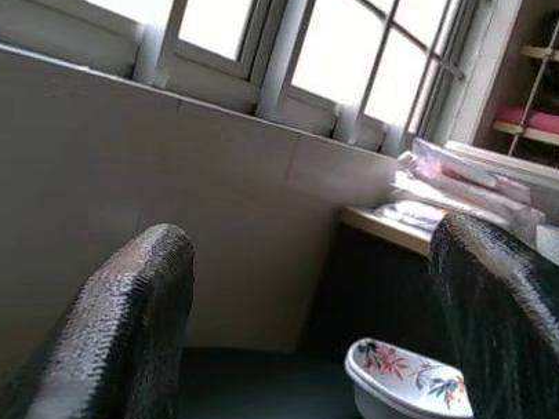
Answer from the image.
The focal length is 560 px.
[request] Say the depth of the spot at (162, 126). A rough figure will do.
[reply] 50 centimetres
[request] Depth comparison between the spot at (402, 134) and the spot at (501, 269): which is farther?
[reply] The spot at (402, 134)
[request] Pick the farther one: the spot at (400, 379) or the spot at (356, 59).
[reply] The spot at (356, 59)
